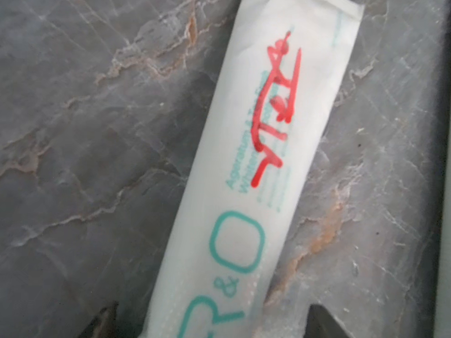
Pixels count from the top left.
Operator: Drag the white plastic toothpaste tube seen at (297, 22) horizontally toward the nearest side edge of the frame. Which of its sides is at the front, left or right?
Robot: right
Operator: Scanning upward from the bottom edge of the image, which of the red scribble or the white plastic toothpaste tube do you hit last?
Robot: the white plastic toothpaste tube
